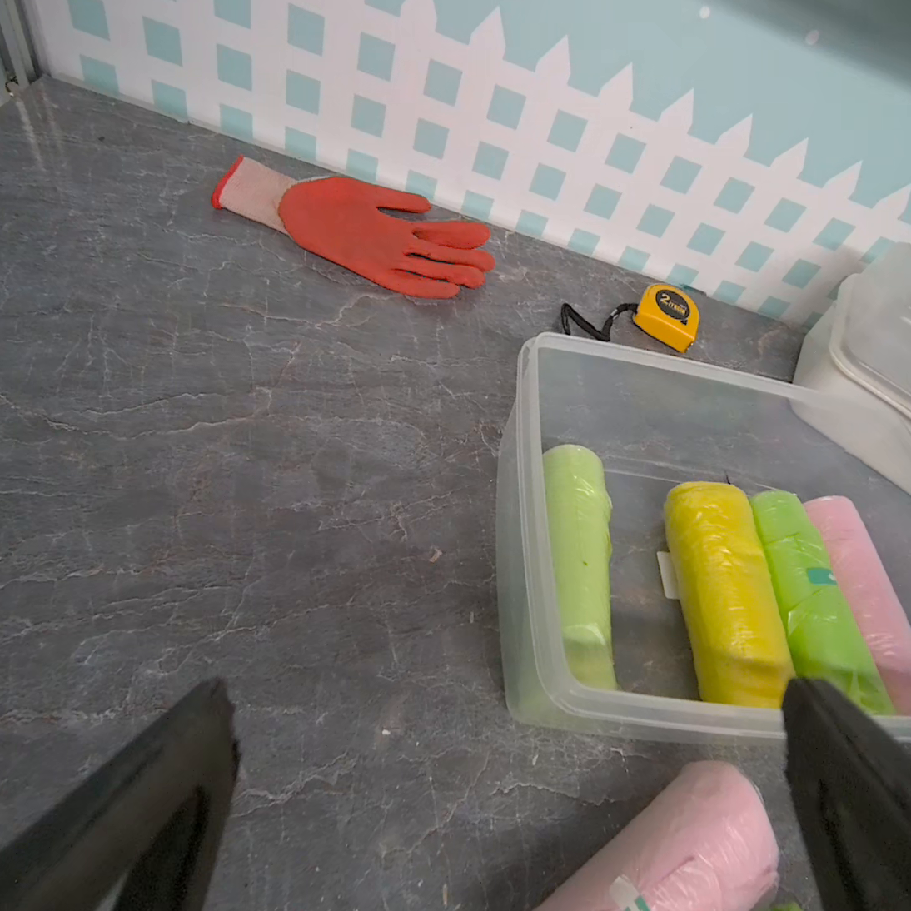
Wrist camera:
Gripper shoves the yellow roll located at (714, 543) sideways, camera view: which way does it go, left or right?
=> right
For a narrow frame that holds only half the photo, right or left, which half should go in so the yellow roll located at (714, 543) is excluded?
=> left
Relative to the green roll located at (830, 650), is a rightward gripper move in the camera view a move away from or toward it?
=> toward
